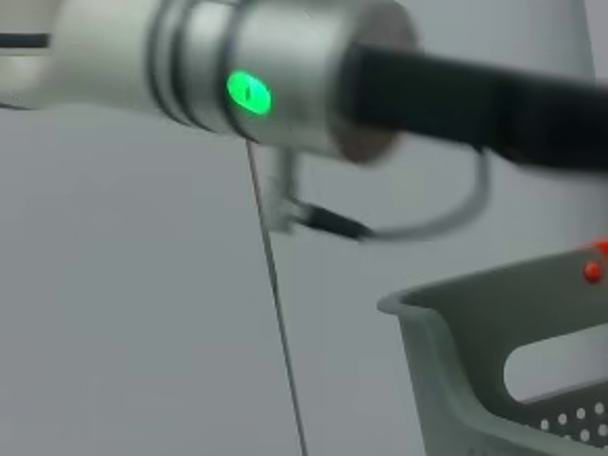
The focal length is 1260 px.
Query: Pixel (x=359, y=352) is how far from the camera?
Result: The camera is 89.1 centimeters from pixel (x=359, y=352).
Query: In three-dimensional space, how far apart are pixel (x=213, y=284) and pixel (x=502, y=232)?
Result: approx 22.2 centimeters
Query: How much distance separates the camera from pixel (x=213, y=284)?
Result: 84.8 centimeters.
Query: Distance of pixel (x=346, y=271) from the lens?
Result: 88.3 centimeters.
